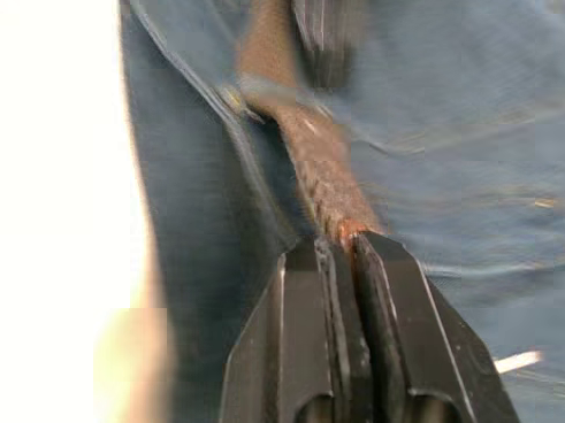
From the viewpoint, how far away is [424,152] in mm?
233

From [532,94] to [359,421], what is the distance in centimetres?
25.2

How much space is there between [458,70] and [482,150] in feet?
0.176

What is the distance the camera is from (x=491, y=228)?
21.9 centimetres

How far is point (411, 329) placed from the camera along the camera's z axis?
6.3 centimetres

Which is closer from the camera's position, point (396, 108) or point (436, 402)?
point (436, 402)

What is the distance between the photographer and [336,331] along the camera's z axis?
65mm

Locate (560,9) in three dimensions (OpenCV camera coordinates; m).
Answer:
(0.177, -0.128, 0.273)

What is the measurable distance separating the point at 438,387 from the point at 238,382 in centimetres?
2.7

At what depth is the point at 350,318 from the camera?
2.61 inches

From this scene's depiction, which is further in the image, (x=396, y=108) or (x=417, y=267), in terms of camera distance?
(x=396, y=108)

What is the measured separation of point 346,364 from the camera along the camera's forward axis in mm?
60

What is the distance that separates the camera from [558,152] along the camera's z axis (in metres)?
0.237

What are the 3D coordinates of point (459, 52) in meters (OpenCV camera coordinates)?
(0.105, -0.095, 0.261)

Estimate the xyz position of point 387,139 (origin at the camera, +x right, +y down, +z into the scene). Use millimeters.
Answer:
(55, -38, 234)

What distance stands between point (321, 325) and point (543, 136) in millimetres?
232

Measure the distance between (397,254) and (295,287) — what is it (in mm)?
20

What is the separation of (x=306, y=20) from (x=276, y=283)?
0.174m

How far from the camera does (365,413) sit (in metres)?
0.060

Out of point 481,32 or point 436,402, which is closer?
point 436,402

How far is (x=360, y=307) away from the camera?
0.242 ft
